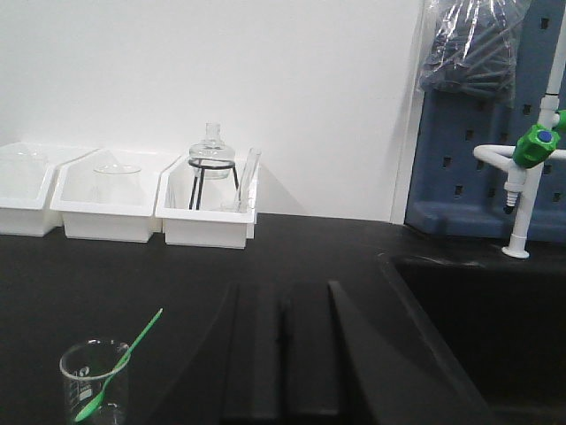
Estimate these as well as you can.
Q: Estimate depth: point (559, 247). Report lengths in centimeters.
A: I'd estimate 83.7 centimeters.
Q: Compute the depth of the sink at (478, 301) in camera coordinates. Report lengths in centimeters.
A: Estimated at 75.2 centimeters.
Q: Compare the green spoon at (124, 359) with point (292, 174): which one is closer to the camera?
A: The green spoon at (124, 359), I think.
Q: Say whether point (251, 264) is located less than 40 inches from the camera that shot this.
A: yes
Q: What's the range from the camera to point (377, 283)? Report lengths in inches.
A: I'd estimate 25.1 inches.
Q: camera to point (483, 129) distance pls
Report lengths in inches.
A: Its depth is about 33.9 inches.
